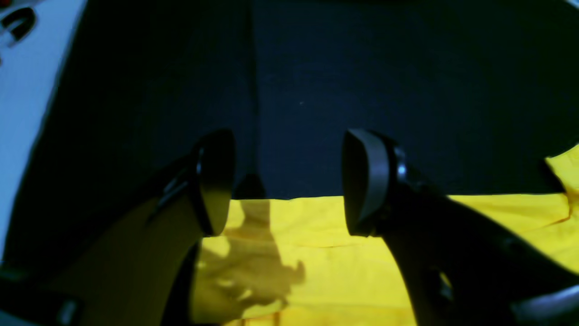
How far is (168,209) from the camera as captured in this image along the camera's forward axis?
0.070 meters

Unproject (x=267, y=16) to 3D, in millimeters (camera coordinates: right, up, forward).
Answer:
(-43, 237, 389)

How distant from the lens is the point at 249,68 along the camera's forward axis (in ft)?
1.081

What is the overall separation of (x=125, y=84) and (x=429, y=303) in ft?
1.157

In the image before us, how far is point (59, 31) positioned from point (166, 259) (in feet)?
1.372

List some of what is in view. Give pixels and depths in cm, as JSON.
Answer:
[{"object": "shirt", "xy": [317, 235], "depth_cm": 22.9}, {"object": "pale floor", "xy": [23, 113], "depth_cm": 25.5}]

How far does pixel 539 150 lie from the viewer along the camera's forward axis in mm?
330

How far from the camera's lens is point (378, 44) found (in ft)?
1.287

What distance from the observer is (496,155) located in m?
0.315

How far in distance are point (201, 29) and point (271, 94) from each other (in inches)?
6.10

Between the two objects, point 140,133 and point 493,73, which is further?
point 493,73

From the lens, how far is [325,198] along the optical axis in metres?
0.248

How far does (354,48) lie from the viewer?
380 millimetres

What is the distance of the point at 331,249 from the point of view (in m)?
0.224

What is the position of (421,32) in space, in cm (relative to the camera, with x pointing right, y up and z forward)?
(22.2, 23.2, 42.6)

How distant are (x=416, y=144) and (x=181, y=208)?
30.0 centimetres

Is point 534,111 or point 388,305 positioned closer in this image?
point 388,305

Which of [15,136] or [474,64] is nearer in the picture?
[15,136]
